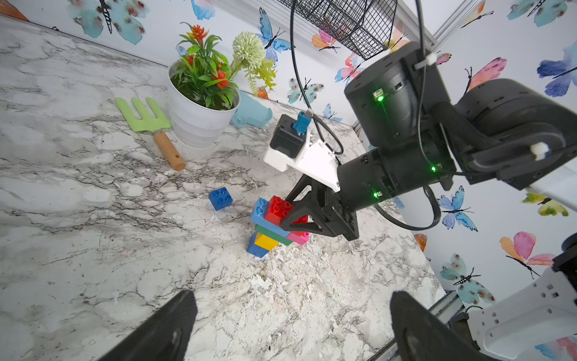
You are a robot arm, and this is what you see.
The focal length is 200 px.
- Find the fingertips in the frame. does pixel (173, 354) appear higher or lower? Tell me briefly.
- In the frame, pixel (173, 354) appears lower than the fingertips.
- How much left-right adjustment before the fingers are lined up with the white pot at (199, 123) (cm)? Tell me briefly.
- Just about 16.9 cm to the left.
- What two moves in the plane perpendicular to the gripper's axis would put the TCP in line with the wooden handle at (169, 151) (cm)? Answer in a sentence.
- Move 22.5 cm to the left and 3.0 cm down.
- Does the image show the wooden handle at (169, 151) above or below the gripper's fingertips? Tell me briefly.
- The wooden handle at (169, 151) appears above the gripper's fingertips in the image.
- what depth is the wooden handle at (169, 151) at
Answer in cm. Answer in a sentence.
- That's 37.4 cm.
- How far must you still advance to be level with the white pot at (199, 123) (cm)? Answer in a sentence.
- That'd be 31.8 cm.
